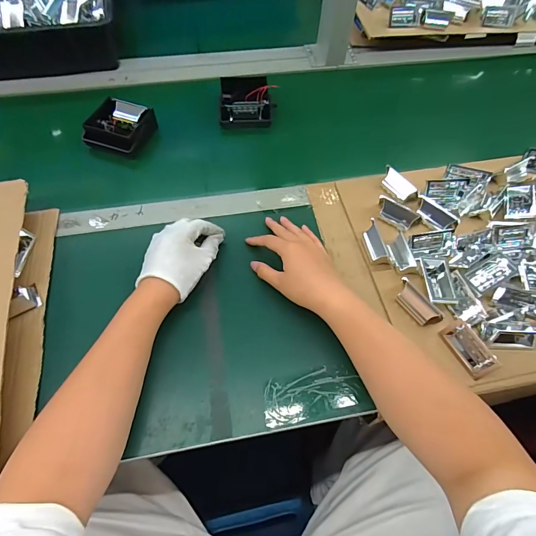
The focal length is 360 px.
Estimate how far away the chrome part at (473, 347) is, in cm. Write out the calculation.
Edge pixels: (451, 325), (488, 372)
Physical size ≈ 7.0 cm
Size in pixels = sqrt((488 - 451)^2 + (372 - 325)^2) = 60 px
Distance = focal length * physical size / size in pixels = 360 * 7.0 / 60 = 42.0 cm
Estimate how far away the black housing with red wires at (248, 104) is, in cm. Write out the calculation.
Edge pixels: (220, 105), (276, 105)
Physical size ≈ 9.9 cm
Size in pixels = 276 - 220 = 56 px
Distance = focal length * physical size / size in pixels = 360 * 9.9 / 56 = 63.6 cm
